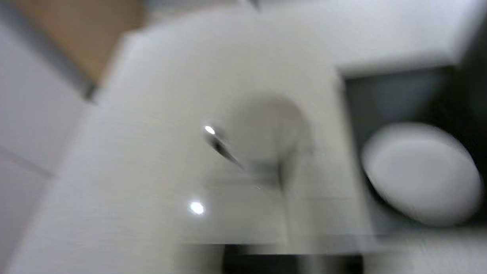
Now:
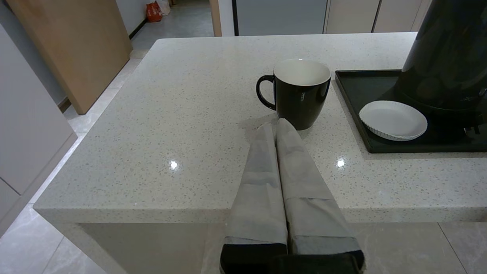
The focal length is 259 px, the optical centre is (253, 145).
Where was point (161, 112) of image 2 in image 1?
[124, 164]
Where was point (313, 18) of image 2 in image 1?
out of view
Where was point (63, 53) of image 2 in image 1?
[76, 41]
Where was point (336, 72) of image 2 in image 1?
[340, 75]
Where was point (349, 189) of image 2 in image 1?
out of view
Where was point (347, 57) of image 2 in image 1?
[361, 38]
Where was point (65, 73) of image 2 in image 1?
[83, 62]
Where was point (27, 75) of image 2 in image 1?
[46, 76]
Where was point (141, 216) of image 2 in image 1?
out of view
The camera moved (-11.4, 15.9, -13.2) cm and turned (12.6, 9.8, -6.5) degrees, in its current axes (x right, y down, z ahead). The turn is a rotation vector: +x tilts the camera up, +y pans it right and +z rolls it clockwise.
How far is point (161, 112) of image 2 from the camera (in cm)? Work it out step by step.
In image 1: (124, 164)
Lens distortion: small
Without the rotation = (124, 164) rotated by (-12.6, -9.8, 6.5) degrees = (51, 209)
Disparity in x = 51 - 161 = -110 px
Pixels from centre = 51 - 253 = -202 px
Depth = (focal length * move right - pixels from centre * move ahead) / disparity = (259 * (-11.4) - (-202) * (-13.2)) / (-110) = (-2952.6 - 2666.4) / (-110) = -5619 / (-110) = 51.1 cm
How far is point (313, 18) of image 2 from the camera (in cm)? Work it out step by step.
In image 1: out of view, so can't triangulate
Depth ≈ 189.3 cm
